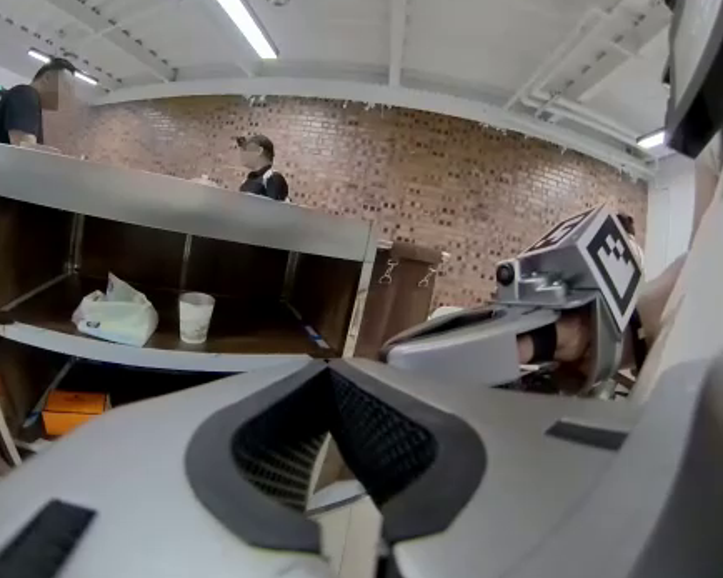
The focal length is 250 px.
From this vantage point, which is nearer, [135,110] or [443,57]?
[443,57]

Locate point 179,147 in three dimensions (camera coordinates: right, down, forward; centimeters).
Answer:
(-210.1, -160.8, 212.4)

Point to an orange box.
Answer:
(75, 407)

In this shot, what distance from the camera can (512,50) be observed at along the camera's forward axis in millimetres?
1355

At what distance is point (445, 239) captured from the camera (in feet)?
7.608

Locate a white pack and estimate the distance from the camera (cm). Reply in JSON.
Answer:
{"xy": [114, 310], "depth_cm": 33.7}

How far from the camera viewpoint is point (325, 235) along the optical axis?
0.437 m

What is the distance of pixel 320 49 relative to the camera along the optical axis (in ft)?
5.624

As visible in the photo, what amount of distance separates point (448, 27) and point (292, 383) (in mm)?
2404

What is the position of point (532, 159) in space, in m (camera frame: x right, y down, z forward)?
(1.778, -1.198, 2.153)

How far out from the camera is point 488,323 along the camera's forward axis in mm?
156

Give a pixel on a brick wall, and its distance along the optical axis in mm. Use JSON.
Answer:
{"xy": [435, 182], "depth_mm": 2227}

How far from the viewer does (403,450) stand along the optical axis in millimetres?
78

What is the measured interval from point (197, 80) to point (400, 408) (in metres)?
3.645

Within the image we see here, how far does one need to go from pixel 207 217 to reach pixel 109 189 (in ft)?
0.516

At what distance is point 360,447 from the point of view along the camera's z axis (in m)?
0.097

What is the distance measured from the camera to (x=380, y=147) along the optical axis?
2178mm

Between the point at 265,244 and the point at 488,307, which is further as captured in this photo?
the point at 265,244

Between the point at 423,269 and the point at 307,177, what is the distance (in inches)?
79.41

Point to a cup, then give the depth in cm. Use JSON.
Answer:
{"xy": [197, 313], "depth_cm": 43.1}

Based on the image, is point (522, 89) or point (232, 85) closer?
point (522, 89)
